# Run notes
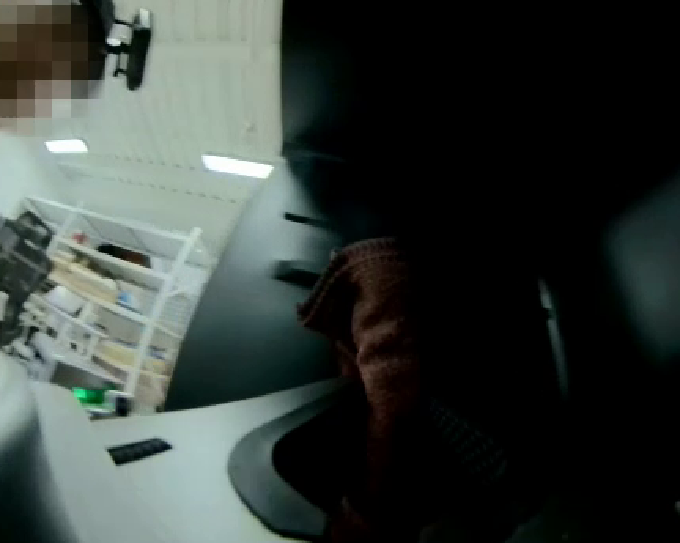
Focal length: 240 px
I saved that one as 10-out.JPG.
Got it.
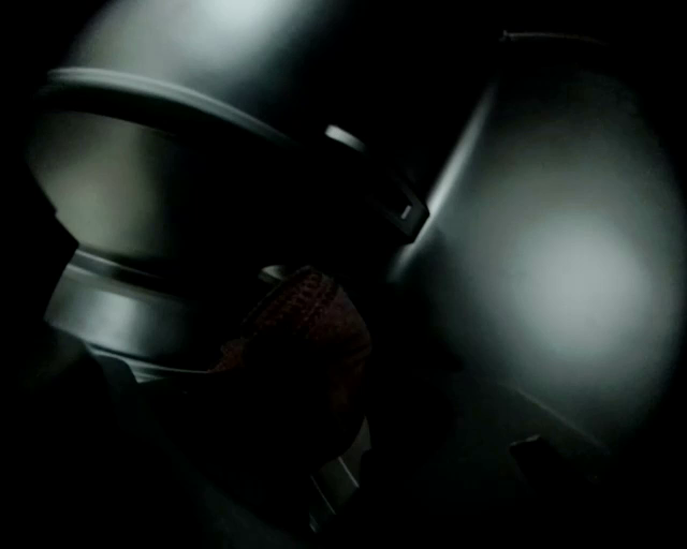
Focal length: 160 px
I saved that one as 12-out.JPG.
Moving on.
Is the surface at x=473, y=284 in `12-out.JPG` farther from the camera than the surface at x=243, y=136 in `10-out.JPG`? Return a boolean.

false

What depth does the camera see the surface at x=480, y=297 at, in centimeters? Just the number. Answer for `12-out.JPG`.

7

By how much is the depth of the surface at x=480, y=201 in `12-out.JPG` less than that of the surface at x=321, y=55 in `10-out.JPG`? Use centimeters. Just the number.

8

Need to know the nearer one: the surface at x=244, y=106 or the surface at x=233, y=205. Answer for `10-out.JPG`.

surface at x=244, y=106

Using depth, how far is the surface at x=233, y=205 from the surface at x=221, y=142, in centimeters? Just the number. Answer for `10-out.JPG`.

94

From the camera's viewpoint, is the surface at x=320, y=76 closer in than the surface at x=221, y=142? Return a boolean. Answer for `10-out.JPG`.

true

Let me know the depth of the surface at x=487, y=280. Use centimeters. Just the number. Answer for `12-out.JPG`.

7

